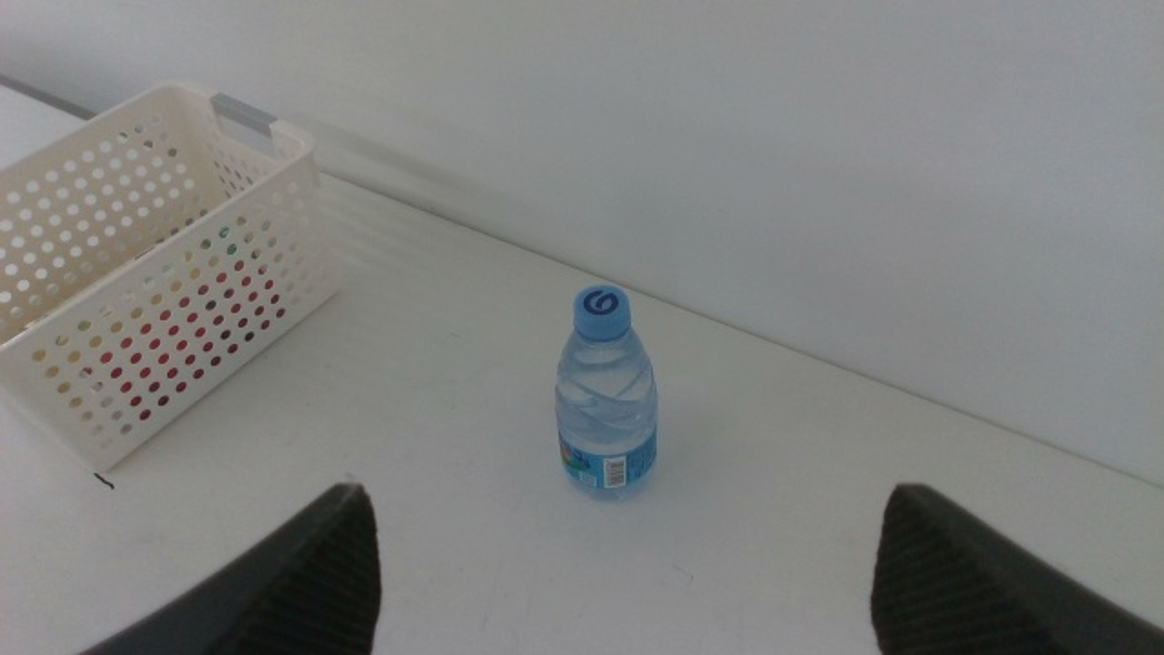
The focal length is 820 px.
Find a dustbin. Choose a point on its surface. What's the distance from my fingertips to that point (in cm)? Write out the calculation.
Where the fingertips would meet: pixel (621, 553), depth ~ 11.9 cm
Dustbin: pixel (155, 257), depth ~ 52.3 cm
Forward = object depth - fingertip depth = 52.3 - 11.9 = 40.4 cm
Right of the fingertips ~ -27.0 cm
Down from the fingertips ~ -7.9 cm
Total distance = sqrt(forward**2 + right**2 + down**2) = sqrt(40.4**2 + (-27.0)**2 + (-7.9)**2) = 49.2 cm
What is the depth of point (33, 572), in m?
0.528
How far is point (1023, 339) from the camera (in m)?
0.533
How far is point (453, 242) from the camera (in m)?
0.752
